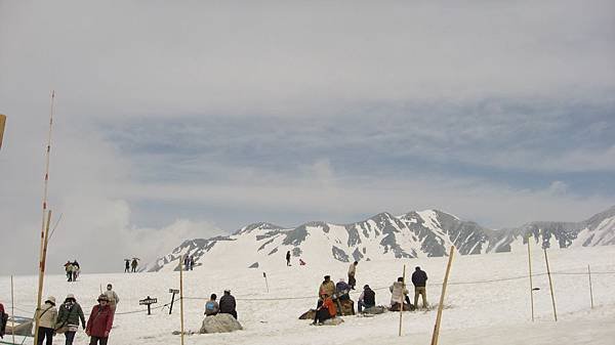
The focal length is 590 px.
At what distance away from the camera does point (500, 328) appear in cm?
1571

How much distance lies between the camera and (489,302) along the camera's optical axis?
25.6 meters

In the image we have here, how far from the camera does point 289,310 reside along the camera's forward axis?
95.4ft

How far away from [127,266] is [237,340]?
39916 millimetres

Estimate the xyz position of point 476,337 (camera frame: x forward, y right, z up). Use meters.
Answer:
(14.38, 4.14, -4.05)

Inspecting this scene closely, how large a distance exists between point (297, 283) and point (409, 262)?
1040 cm

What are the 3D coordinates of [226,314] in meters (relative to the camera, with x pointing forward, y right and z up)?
(23.33, -3.25, -5.67)

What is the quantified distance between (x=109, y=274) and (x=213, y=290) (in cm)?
1485

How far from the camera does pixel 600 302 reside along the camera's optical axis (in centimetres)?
2127

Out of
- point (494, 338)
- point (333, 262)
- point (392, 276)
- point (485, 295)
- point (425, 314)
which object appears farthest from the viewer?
point (333, 262)

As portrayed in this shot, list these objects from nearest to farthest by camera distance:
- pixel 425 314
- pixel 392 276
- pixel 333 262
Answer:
pixel 425 314 → pixel 392 276 → pixel 333 262

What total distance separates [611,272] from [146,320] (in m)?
23.4

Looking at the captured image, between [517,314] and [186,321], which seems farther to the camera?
[186,321]

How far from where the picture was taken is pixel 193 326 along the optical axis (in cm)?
2555

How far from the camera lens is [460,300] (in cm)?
2703

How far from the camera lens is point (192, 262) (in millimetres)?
52625

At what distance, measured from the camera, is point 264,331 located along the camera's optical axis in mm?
22703

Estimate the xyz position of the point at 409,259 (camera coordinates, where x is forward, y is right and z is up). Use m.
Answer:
(47.06, 8.20, -7.00)

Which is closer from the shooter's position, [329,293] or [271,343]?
[271,343]

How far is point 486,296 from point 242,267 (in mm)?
29167

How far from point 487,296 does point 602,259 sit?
12.1 meters

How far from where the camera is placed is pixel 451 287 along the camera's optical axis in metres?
31.4

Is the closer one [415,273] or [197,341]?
[197,341]
